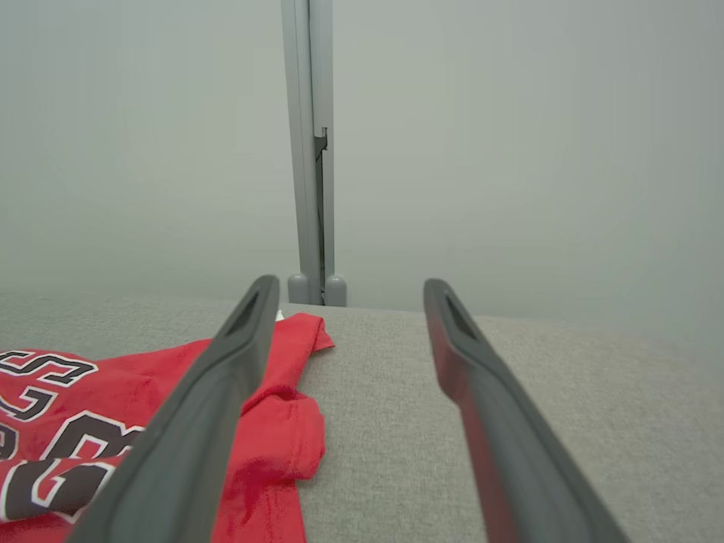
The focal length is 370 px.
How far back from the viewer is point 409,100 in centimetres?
51.5

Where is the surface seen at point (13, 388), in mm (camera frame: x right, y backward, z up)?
(-217, -216, -73)

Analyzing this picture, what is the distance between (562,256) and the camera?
1.986 ft

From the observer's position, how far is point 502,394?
0.068 metres

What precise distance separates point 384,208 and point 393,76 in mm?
192

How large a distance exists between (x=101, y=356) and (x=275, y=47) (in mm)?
442

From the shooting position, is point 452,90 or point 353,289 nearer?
point 452,90

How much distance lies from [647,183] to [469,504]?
55.5cm

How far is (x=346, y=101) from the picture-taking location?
1.716 feet

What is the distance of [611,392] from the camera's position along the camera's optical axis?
0.928 ft

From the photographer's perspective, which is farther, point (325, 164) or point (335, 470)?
point (325, 164)

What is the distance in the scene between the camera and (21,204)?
0.655m

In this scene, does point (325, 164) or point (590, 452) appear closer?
point (590, 452)

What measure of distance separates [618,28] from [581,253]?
319mm

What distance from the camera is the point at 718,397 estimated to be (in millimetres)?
281

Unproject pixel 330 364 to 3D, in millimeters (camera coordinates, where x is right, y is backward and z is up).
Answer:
(-26, -300, -76)

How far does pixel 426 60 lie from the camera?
19.23 inches
